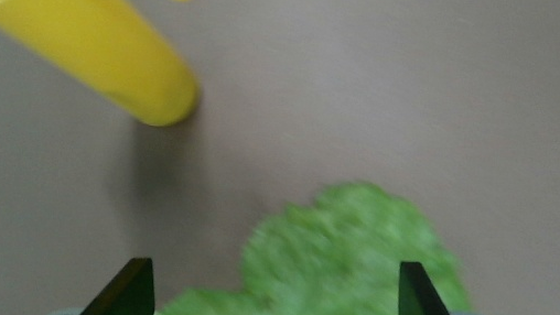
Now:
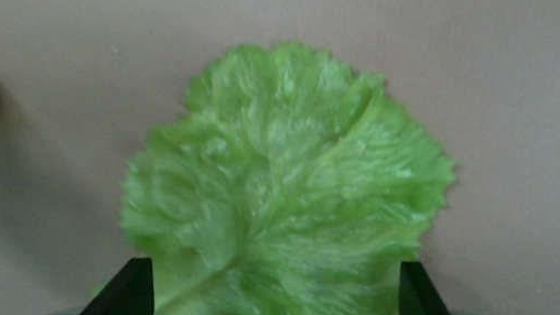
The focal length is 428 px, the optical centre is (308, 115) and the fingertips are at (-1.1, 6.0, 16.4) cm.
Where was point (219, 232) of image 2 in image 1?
[294, 301]
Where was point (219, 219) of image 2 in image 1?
[298, 292]
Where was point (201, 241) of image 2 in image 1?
[279, 299]
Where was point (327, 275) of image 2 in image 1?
out of view
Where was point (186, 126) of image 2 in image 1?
[306, 214]
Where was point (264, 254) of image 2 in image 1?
out of view
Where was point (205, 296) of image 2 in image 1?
out of view
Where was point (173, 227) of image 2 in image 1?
[270, 277]
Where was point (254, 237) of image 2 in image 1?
out of view
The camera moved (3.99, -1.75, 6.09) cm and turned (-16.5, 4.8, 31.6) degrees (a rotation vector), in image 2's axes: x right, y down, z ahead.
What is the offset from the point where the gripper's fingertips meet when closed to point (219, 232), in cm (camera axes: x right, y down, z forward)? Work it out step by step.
Same point in image 1: (294, 301)
Lens distortion: small
Corrected for the turn = (294, 301) rotated by (16.5, -4.8, -31.6) degrees = (322, 164)
Disparity in x = 322 - 219 = 103 px
Pixels from centre = 322 - 308 = 14 px
Depth = (focal length * move right - pixels from centre * move ahead) / disparity = (428 * 3.99 - 14 * 6.09) / 103 = (1707.72 - 85.26) / 103 = 1622.46 / 103 = 15.8 cm
Right of the camera = (x - centre x) * depth / focal length = (219 - 308) * 15.8 / 428 = -3.3 cm
Down from the camera = (y - centre y) * depth / focal length = (232 - 115) * 15.8 / 428 = 4.3 cm
From the fingertips = (right, down, depth) - fingertips = (-3.3, 4.3, 15.8) - (-1.1, 6.0, 16.4) = (-2.2, -1.7, -0.6) cm
Would closing now pinch that exact spot? maybe
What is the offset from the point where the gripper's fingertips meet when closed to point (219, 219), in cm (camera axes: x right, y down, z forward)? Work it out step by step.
Same point in image 1: (298, 292)
Lens distortion: small
Corrected for the turn = (298, 292) rotated by (16.5, -4.8, -31.6) degrees = (321, 155)
Disparity in x = 321 - 219 = 102 px
Pixels from centre = 321 - 308 = 13 px
Depth = (focal length * move right - pixels from centre * move ahead) / disparity = (428 * 3.99 - 13 * 6.09) / 102 = (1707.72 - 79.17) / 102 = 1628.55 / 102 = 16.0 cm
Right of the camera = (x - centre x) * depth / focal length = (219 - 308) * 16.0 / 428 = -3.3 cm
Down from the camera = (y - centre y) * depth / focal length = (219 - 115) * 16.0 / 428 = 3.9 cm
From the fingertips = (right, down, depth) - fingertips = (-3.3, 3.9, 16.0) - (-1.1, 6.0, 16.4) = (-2.2, -2.1, -0.4) cm
Would closing now pinch that exact spot? no
